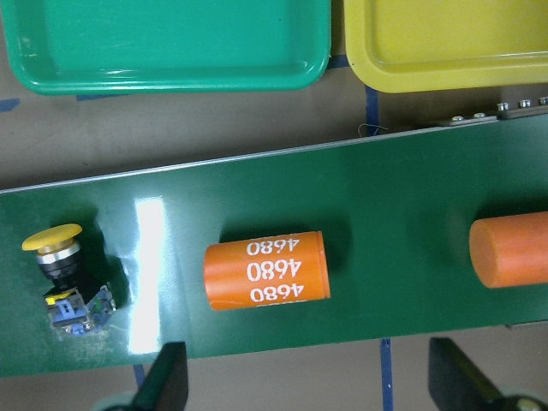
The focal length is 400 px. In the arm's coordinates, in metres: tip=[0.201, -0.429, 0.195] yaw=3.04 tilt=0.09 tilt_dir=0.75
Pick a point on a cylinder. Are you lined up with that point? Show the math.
Cylinder: pixel (280, 269)
Going straight down, the gripper lands at: (303, 275)
Gap right in the image ≈ -0.014 m
Gap up in the image ≈ 0.004 m
Image right, in the arm's axes = (cos(yaw), sin(yaw)) = (cos(3.04), sin(3.04)) = (-0.995, 0.101)
Image up, in the arm's axes = (-sin(yaw), cos(yaw)) = (-0.101, -0.995)
Move = gap right × image right + gap up × image up = -0.014 × (-0.995, 0.101) + 0.004 × (-0.101, -0.995) = (0.014, -0.005) m
Target = tip + move = (0.201, -0.429) + (0.014, -0.005) = (0.215, -0.434) m
Distance to move = √(0.014² + (-0.005)²) = 0.015 m
Lined up (within 0.02 m)? 0.015 < 0.02, so yes
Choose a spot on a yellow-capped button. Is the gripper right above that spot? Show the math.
Yellow-capped button: pixel (50, 240)
Going straight down, the gripper lands at: (303, 275)
Gap right in the image ≈ -0.170 m
Gap up in the image ≈ 0.021 m
Image right, in the arm's axes = (cos(yaw), sin(yaw)) = (cos(3.04), sin(3.04)) = (-0.995, 0.101)
Image up, in the arm's axes = (-sin(yaw), cos(yaw)) = (-0.101, -0.995)
Move = gap right × image right + gap up × image up = -0.170 × (-0.995, 0.101) + 0.021 × (-0.101, -0.995) = (0.167, -0.038) m
Target = tip + move = (0.201, -0.429) + (0.167, -0.038) = (0.368, -0.467) m
Distance to move = √(0.167² + (-0.038)²) = 0.171 m
Lined up (within 0.02 m)? 0.171 ≥ 0.02, so no
